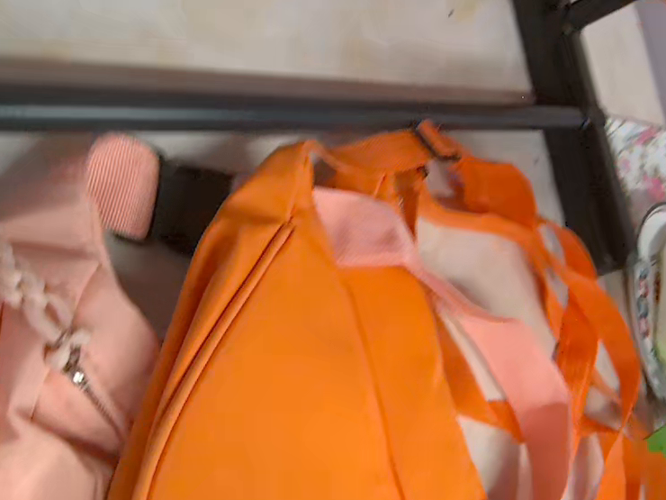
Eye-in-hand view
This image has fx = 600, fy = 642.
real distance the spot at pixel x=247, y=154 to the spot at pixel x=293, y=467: 14.5 cm
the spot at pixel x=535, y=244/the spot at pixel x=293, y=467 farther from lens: the spot at pixel x=535, y=244
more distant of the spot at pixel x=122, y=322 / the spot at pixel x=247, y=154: the spot at pixel x=247, y=154
